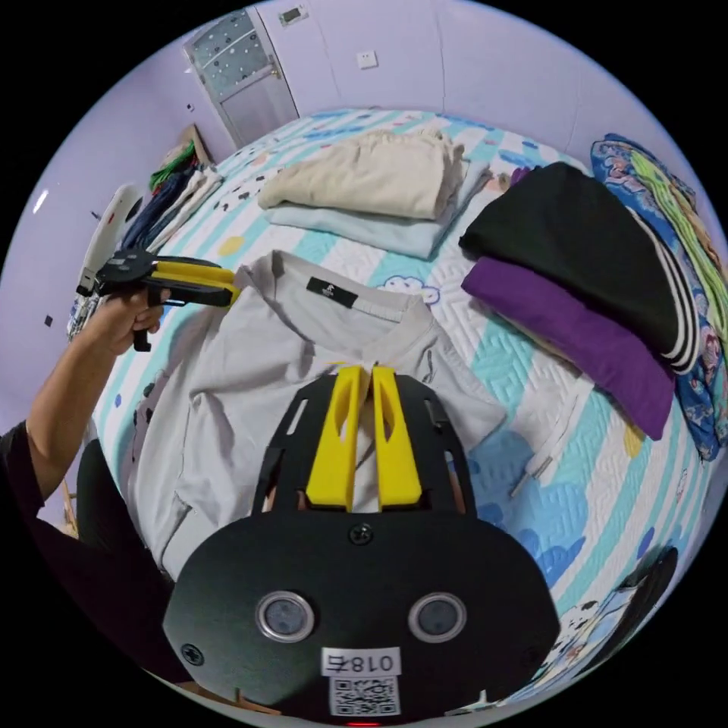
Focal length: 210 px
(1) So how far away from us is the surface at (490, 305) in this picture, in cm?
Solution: 17.9 centimeters
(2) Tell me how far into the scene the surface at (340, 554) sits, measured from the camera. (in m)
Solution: 0.040 meters
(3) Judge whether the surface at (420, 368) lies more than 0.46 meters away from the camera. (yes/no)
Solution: No
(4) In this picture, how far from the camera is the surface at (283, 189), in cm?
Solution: 25.5 centimeters
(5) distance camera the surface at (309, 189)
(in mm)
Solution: 240 millimeters
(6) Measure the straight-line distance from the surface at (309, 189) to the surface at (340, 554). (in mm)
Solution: 379 millimeters
